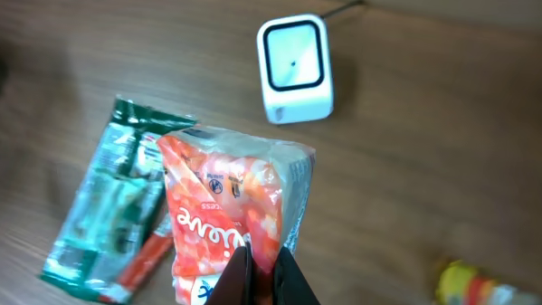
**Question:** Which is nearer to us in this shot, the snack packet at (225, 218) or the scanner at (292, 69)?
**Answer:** the snack packet

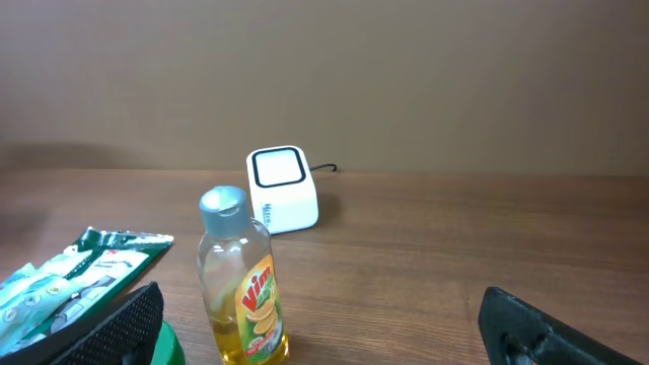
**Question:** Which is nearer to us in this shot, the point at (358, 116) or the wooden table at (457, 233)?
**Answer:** the wooden table at (457, 233)

